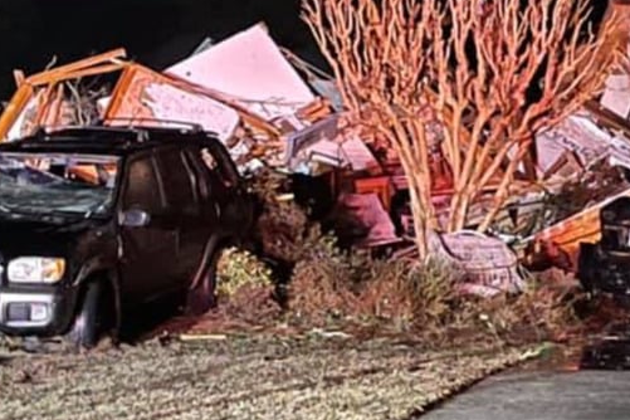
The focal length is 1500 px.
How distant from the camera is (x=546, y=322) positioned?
13.3m

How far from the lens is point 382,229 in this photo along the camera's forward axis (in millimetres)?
18551

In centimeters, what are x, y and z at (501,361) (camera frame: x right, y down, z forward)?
(142, 116, 1136)

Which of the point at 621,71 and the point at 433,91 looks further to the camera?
the point at 621,71

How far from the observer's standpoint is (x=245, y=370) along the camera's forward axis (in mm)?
11007

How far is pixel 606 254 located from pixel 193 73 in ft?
26.6

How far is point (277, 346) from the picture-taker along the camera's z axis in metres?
12.3

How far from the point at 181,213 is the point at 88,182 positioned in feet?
2.87

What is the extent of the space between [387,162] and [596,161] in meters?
2.76

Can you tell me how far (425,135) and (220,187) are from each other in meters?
3.06

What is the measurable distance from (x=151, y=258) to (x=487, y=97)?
4.79 m

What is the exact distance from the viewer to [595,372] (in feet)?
35.2

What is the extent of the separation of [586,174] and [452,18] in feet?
13.7

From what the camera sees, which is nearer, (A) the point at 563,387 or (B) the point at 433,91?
(A) the point at 563,387

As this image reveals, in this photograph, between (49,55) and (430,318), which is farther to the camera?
(49,55)

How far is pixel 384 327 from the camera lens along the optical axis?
1340cm

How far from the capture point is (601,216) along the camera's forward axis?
14728 millimetres

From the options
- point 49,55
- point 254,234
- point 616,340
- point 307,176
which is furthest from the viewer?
point 49,55

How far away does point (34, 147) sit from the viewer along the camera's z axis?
1357 centimetres

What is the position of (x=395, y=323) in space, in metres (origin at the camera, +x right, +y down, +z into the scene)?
(0.72, 1.02, 13.44)

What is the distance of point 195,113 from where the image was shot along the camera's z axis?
66.3 ft

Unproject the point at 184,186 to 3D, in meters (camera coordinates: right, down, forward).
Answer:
(-1.19, -0.21, 13.78)

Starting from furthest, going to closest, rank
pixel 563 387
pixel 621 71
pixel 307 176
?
pixel 621 71 > pixel 307 176 > pixel 563 387
